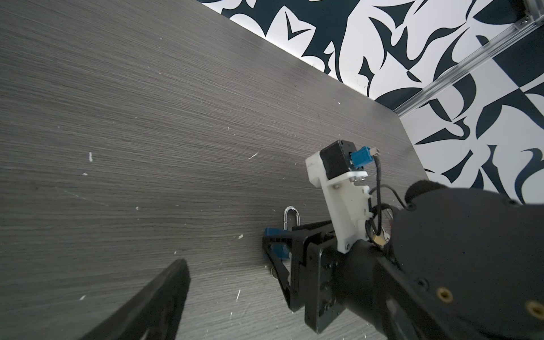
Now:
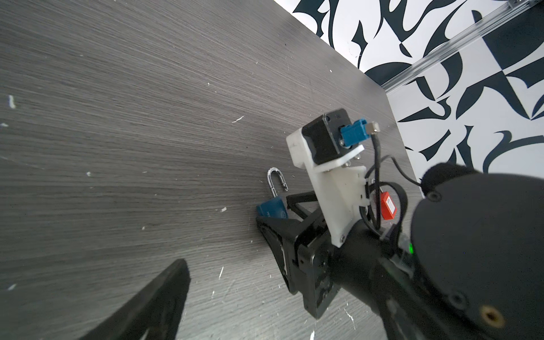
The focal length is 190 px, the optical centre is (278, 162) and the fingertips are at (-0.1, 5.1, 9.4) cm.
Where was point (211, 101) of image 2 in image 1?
[230, 142]
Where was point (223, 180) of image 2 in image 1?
[240, 210]
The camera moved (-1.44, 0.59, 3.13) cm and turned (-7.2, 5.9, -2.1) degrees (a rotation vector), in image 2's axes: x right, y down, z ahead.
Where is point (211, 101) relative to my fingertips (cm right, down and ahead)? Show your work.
In image 1: (230, 142)
Lens distortion: small, but non-square pixels can throw off triangulation
Depth ≈ 24.7 cm
Right of the camera ≈ -8.8 cm
Down from the camera ≈ -7.5 cm
From the fingertips = (right, down, depth) − fingertips = (-8.8, -7.5, 24.7) − (-0.1, 5.1, 9.4) = (-8.7, -12.6, 15.3) cm
Would closing now pinch that exact spot? no
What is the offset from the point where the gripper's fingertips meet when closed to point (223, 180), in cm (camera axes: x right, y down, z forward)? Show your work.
In image 1: (240, 210)
Lens distortion: small
Corrected for the turn = (240, 210) rotated by (7.2, -5.9, 2.1) degrees = (219, 184)
Shift in x = 219 − 223 = -4 px, too small to triangulate
Depth ≈ 22.1 cm
Right of the camera ≈ -6.5 cm
Down from the camera ≈ 1.9 cm
From the fingertips = (right, down, depth) − fingertips = (-6.5, 1.9, 22.1) − (-0.1, 5.1, 9.4) = (-6.4, -3.2, 12.7) cm
Would closing now pinch that exact spot? no
